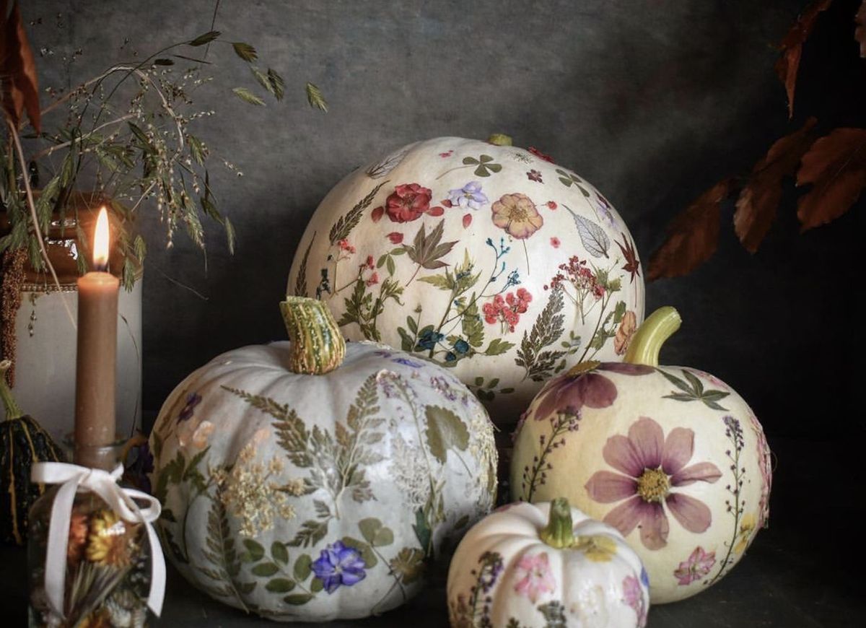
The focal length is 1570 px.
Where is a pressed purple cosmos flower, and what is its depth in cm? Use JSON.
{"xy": [652, 482], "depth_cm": 92.9}
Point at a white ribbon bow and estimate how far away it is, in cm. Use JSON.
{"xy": [115, 502], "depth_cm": 81.9}
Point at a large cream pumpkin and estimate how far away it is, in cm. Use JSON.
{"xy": [475, 264], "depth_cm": 106.1}
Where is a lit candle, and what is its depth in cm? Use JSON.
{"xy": [98, 355], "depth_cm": 81.1}
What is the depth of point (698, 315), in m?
1.350
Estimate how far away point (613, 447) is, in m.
0.937
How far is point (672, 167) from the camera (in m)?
1.318
